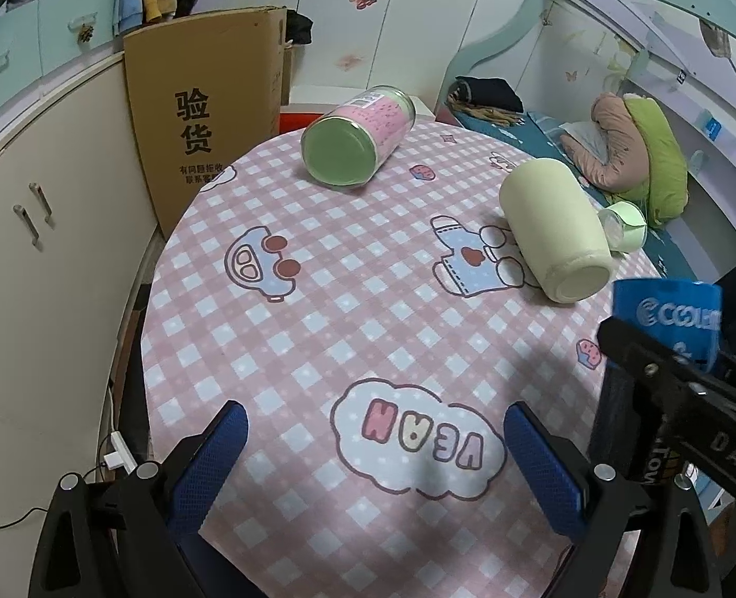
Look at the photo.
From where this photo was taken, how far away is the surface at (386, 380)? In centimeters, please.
17 cm from the camera.
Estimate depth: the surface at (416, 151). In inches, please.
The depth is 13 in.
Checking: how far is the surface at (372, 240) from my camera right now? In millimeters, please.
Estimated at 237 mm.
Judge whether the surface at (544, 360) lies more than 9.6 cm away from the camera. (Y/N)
Y
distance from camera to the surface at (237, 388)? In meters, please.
0.15 m or so.
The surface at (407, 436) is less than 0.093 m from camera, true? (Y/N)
N
